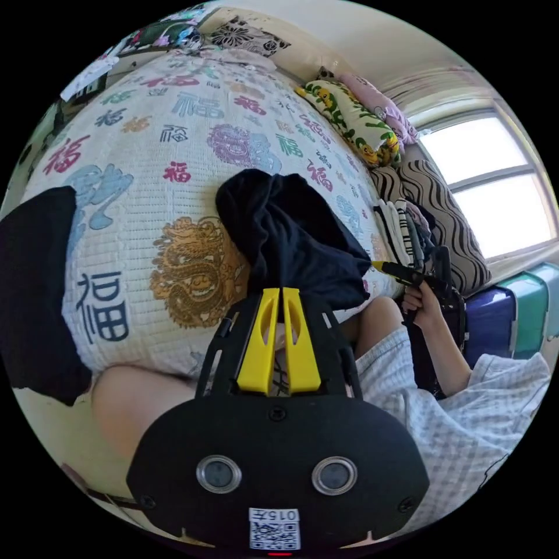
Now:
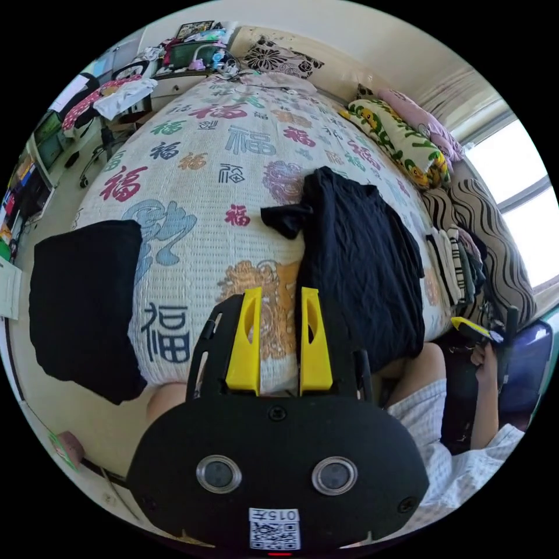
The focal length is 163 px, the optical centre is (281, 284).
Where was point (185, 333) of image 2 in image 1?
[120, 302]
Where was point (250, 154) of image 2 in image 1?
[197, 117]
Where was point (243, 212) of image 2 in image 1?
[184, 169]
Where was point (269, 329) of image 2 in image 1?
[216, 290]
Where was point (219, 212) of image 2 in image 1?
[157, 170]
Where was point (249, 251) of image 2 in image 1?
[189, 207]
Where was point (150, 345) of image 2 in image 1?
[87, 323]
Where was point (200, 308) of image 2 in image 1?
[135, 271]
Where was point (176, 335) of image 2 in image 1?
[111, 306]
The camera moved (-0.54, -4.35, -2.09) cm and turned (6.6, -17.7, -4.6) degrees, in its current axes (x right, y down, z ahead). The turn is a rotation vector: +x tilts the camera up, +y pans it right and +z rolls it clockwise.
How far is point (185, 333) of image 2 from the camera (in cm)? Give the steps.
In image 1: (120, 302)
Lens distortion: too large to triangulate
Estimated depth ≈ 21.3 cm
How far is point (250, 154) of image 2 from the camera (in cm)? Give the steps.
In image 1: (197, 117)
Lens distortion: too large to triangulate
Estimated depth ≈ 34.5 cm
